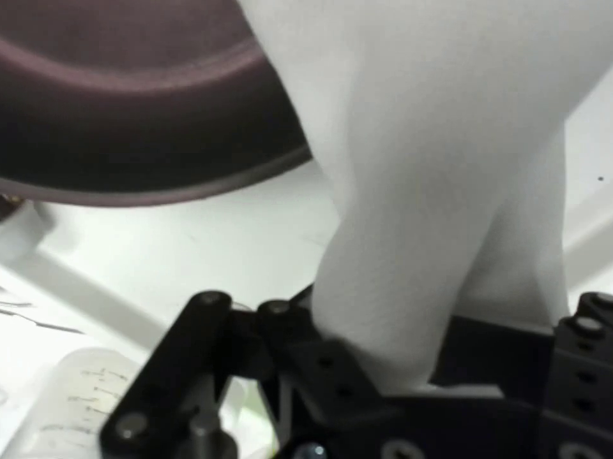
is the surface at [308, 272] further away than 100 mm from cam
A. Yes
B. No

A

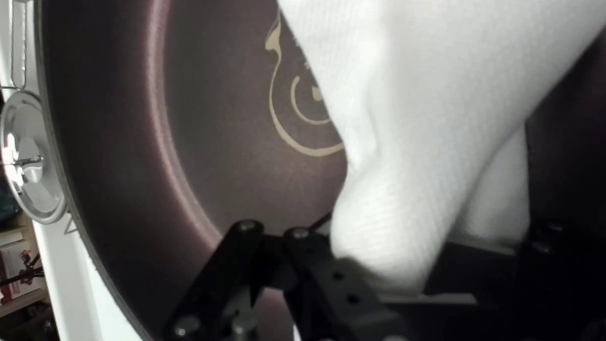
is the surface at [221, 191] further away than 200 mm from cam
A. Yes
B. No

A

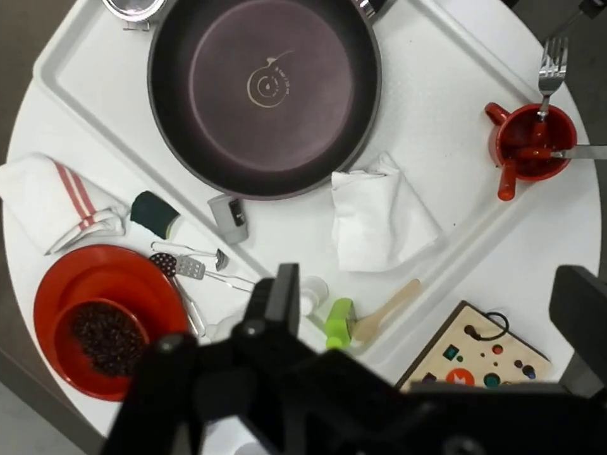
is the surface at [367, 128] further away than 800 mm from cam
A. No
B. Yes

A

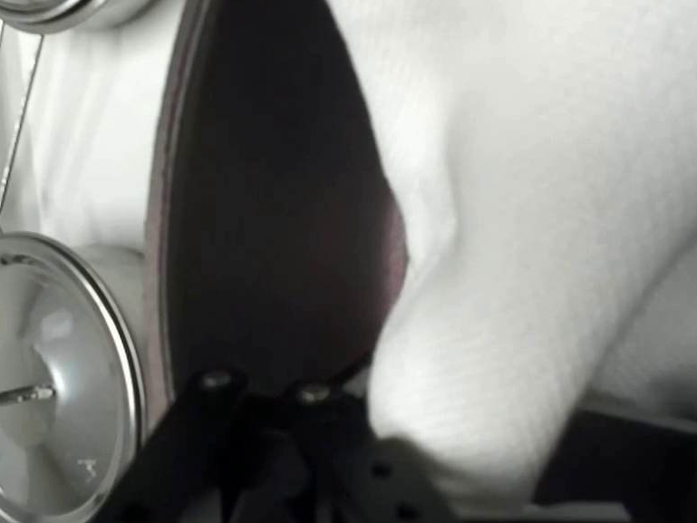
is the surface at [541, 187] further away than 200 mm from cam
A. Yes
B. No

B

